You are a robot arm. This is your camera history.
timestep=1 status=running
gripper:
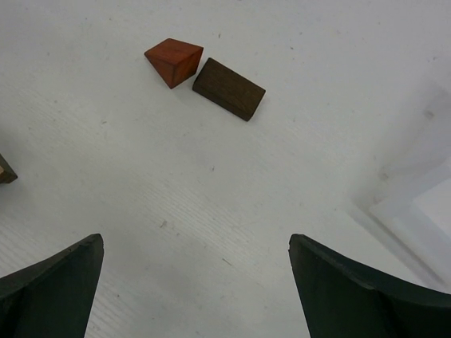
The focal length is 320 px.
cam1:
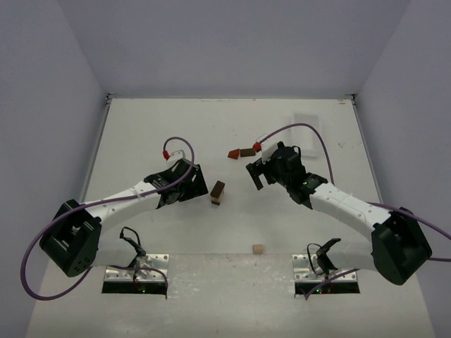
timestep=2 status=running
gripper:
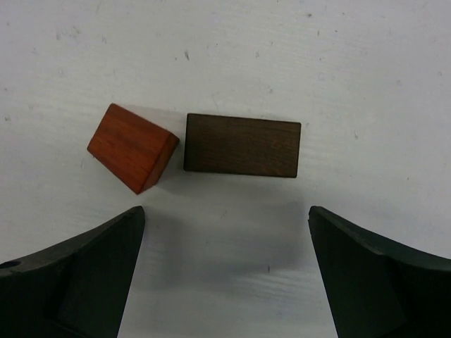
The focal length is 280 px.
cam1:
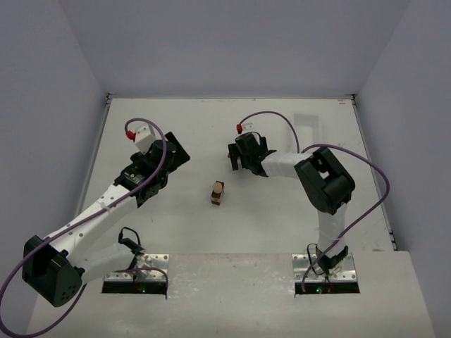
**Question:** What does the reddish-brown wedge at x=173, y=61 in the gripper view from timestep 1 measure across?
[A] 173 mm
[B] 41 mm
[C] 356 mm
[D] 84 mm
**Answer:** [B]

